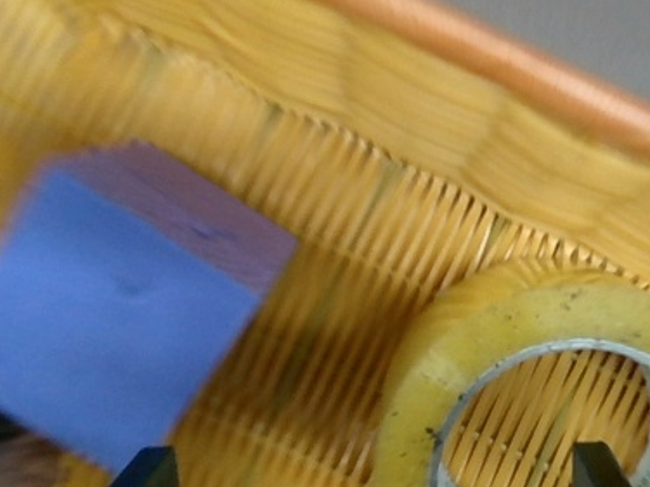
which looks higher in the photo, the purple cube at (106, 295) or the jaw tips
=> In the photo, the purple cube at (106, 295) appears higher than the jaw tips.
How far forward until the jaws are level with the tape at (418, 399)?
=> 0.014 m along the approach axis.
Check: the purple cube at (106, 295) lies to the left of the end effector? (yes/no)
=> yes
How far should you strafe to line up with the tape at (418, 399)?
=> Something like 0.010 m to the right.
